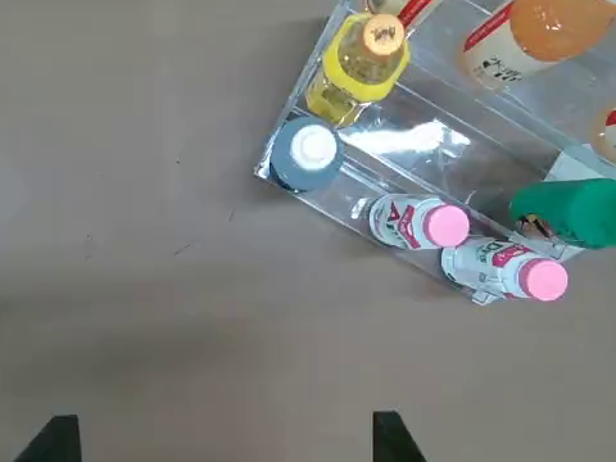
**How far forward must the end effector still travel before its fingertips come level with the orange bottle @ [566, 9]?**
about 17.6 cm

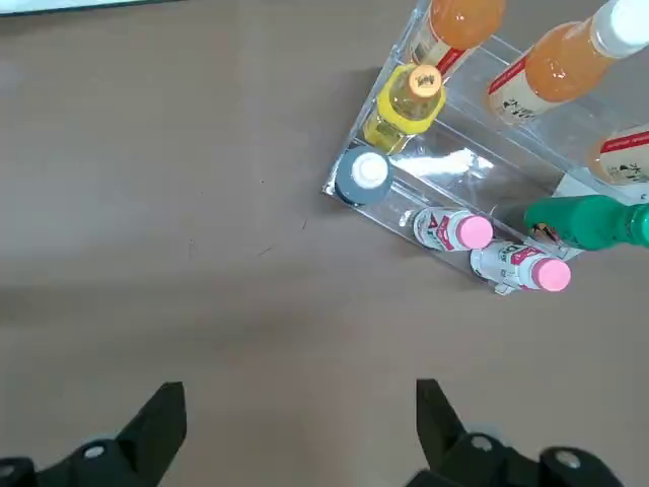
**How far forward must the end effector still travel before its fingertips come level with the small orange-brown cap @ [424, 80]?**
about 20.4 cm

